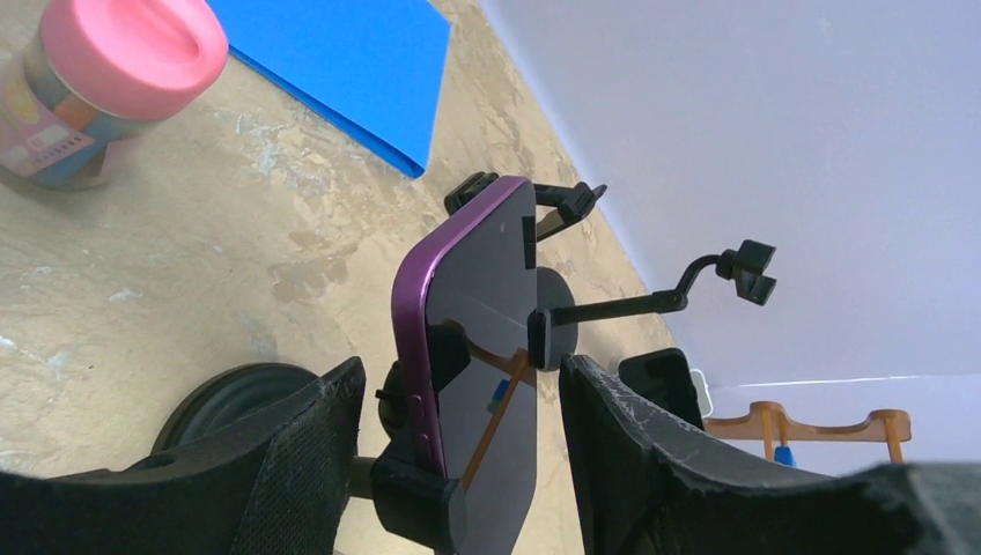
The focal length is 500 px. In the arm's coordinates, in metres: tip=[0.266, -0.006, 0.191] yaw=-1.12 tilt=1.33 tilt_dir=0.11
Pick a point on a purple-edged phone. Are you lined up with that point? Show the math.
Purple-edged phone: pixel (464, 289)
Spot straight below the gripper: (472, 366)
Gap right in the image ≈ -0.031 m
Gap up in the image ≈ 0.012 m
Image right, in the arm's axes = (cos(yaw), sin(yaw)) = (cos(-1.12), sin(-1.12)) = (0.436, -0.900)
Image up, in the arm's axes = (-sin(yaw), cos(yaw)) = (0.900, 0.436)
Move = gap right * image right + gap up * image up = -0.031 * (0.436, -0.900) + 0.012 * (0.900, 0.436) = (-0.003, 0.033) m
Goal = tip + move = (0.266, -0.006) + (-0.003, 0.033) = (0.263, 0.027) m
Length of the move = sqrt((-0.003)^2 + 0.033^2) = 0.033 m
Lined up (within 0.02 m)? 0.033 >= 0.02, so no
